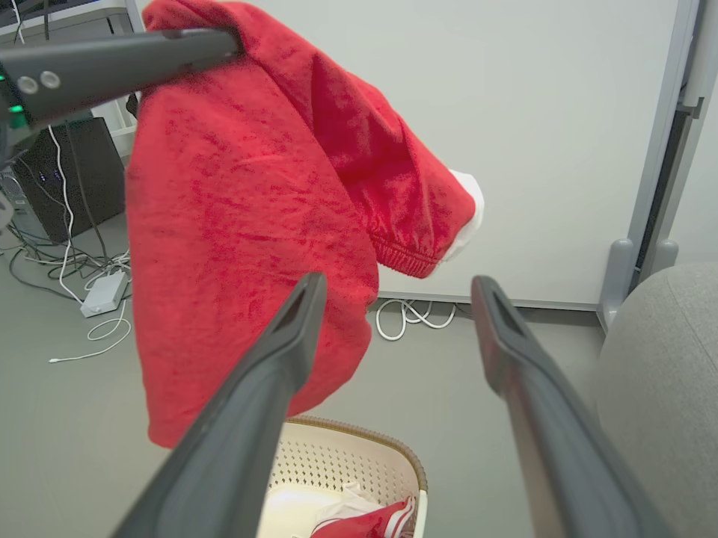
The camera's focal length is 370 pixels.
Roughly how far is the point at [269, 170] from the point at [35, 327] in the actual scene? 139.4 cm
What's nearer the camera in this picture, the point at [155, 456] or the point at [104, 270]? the point at [155, 456]
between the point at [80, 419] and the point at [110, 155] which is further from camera the point at [110, 155]
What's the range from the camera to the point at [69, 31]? 89.1 cm
